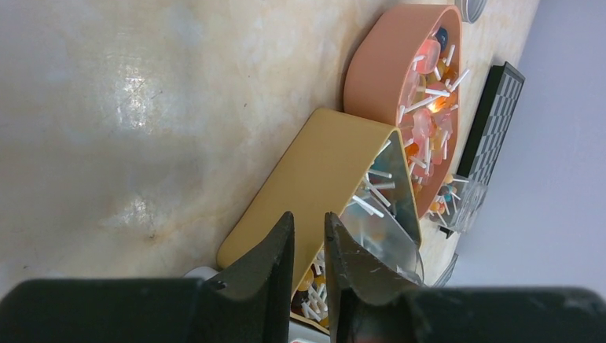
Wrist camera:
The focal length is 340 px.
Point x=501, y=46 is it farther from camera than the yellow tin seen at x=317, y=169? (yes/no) yes
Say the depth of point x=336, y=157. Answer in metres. 0.183 m
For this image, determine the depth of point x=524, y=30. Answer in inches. 26.9 in
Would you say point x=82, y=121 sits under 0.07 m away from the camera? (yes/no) no
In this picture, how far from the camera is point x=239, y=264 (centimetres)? 8.9 cm
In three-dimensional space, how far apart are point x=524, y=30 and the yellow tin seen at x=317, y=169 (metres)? 0.731 m
